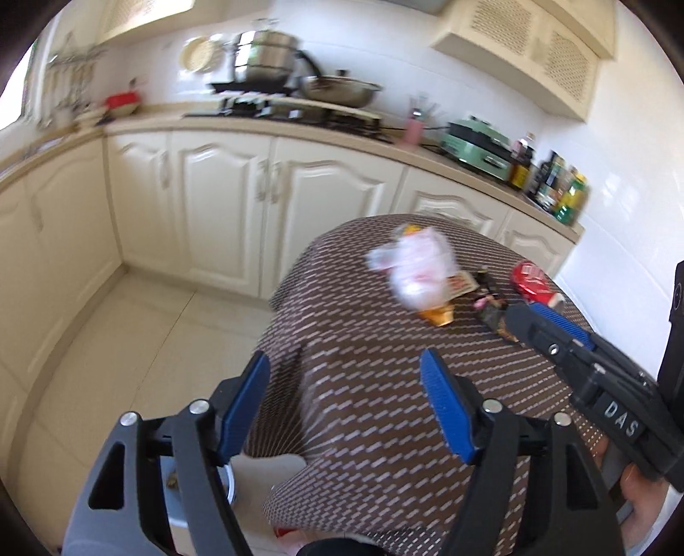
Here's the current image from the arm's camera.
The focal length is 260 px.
Looking at the green appliance at (478, 140) and the orange scrap at (436, 315), what sits nearer the lens is the orange scrap.
Of the two, the crumpled white plastic bag at (416, 267) and the red can at (535, 280), the farther is the red can.
Looking through the camera, the point at (558, 336) is about 9.1cm away.
Between the green appliance at (478, 140) and the point at (532, 142), the distance is 39.8cm.
The distance between the camera and the brown dotted cloth at (384, 384) comes out to 19.1cm.
From the camera's viewpoint, the closer of the point at (347, 114) and the point at (366, 332) is the point at (366, 332).
The distance between the camera and the point at (228, 438) comes out to 6.3cm.
